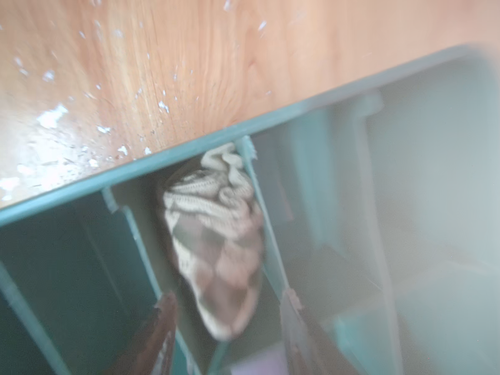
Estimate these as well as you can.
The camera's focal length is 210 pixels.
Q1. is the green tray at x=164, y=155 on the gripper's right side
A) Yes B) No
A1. B

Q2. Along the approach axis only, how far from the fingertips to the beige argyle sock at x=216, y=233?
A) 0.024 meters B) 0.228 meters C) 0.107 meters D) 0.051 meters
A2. A

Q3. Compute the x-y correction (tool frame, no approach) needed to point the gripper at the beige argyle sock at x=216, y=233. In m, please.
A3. left by 0.006 meters, then up by 0.017 meters

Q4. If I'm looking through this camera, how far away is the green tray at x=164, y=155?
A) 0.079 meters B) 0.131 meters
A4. A

